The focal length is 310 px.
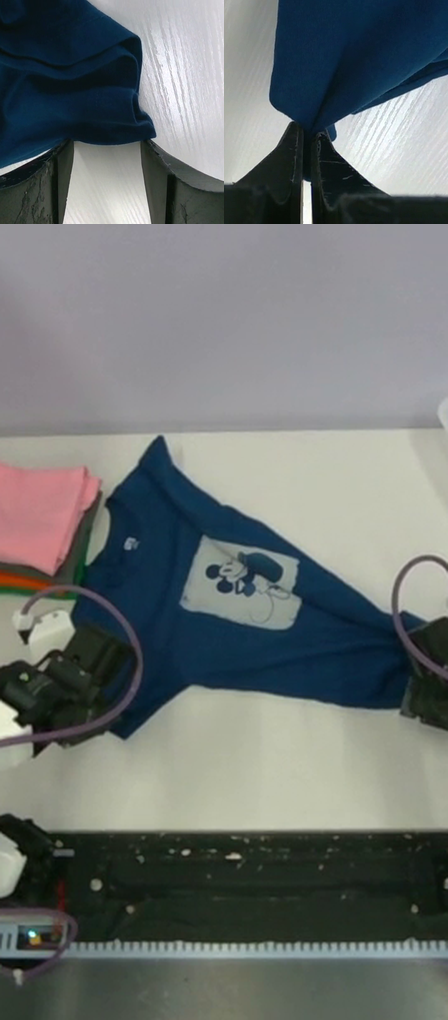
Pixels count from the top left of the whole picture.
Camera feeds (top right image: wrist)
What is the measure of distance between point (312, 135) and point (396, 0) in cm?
10.7

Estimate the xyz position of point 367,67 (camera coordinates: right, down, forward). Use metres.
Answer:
(0.018, -0.026, 0.182)

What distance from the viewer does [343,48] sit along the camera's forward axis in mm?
183

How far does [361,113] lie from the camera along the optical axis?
0.718 ft

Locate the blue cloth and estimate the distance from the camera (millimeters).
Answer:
[399, 13], 187 millimeters

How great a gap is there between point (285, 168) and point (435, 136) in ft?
0.547

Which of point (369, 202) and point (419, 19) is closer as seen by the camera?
point (369, 202)

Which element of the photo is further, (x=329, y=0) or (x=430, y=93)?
(x=430, y=93)

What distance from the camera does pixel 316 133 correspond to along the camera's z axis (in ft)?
0.427

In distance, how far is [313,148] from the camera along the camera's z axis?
109 mm

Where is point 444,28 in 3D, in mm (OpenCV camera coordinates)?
(64, -50, 188)

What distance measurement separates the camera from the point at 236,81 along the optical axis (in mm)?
200

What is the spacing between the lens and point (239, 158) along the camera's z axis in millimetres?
222

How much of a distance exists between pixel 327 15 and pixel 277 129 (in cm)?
8.7

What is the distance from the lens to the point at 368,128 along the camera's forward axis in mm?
224

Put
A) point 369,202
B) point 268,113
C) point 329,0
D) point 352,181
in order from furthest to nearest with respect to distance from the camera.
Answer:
1. point 268,113
2. point 329,0
3. point 352,181
4. point 369,202

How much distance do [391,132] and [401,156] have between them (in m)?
0.022

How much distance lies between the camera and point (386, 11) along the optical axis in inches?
7.34
